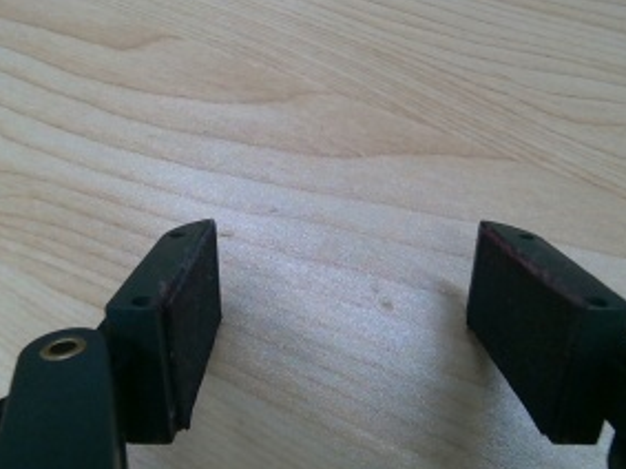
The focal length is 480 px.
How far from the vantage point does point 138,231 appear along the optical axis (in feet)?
0.397

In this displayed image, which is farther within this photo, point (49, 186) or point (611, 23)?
point (611, 23)

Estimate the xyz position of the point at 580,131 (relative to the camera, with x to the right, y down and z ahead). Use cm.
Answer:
(7.8, -3.0, 14.0)

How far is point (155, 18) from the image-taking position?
0.160 metres

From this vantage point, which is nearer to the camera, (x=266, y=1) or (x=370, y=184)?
(x=370, y=184)

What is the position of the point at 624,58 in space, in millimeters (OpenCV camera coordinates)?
(100, -56, 155)

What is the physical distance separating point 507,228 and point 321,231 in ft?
0.153

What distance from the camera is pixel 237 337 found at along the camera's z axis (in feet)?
0.356

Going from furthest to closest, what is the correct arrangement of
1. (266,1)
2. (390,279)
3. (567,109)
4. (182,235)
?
(266,1)
(567,109)
(390,279)
(182,235)

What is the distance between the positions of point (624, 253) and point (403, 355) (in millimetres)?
64

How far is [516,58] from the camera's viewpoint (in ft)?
0.505

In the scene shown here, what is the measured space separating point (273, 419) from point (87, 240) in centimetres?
6.4

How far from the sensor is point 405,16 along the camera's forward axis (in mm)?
163

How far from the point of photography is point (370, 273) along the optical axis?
11.7cm

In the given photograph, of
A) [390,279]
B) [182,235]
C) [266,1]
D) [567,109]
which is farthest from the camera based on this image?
[266,1]

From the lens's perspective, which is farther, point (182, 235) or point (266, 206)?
point (266, 206)

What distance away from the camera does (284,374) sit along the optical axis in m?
0.105

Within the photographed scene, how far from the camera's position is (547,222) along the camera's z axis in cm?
12.5

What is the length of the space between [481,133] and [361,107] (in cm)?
3.5

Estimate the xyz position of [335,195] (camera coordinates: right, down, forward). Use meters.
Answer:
(0.006, -0.010, 0.127)

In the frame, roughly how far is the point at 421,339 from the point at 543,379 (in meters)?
0.037

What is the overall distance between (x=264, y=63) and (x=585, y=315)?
0.119 m

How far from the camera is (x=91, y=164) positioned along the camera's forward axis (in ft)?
0.428
